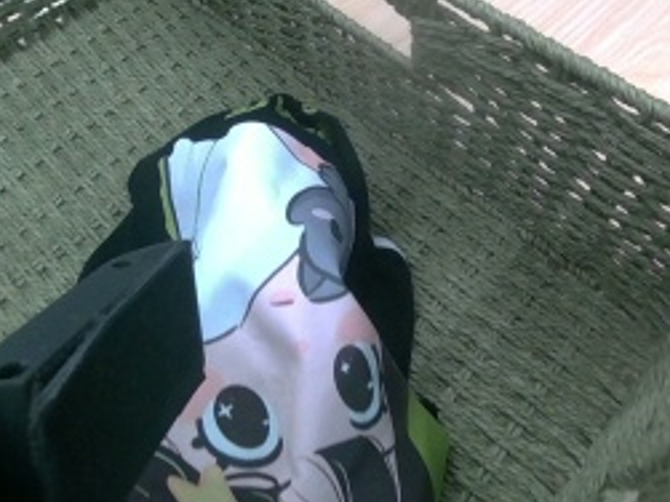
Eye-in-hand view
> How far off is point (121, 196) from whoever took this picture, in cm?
29.8
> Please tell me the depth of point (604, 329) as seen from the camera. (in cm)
24.7
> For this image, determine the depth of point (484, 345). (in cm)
24.9
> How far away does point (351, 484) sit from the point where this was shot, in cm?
15.9
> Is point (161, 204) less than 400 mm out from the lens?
Yes
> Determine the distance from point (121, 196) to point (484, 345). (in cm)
18.9
